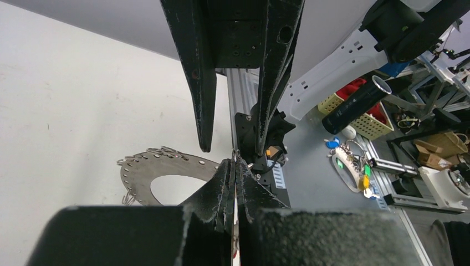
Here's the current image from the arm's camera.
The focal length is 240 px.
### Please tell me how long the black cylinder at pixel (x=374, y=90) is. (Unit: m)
0.211 meters.

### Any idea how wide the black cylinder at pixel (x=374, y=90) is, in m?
0.064 meters.

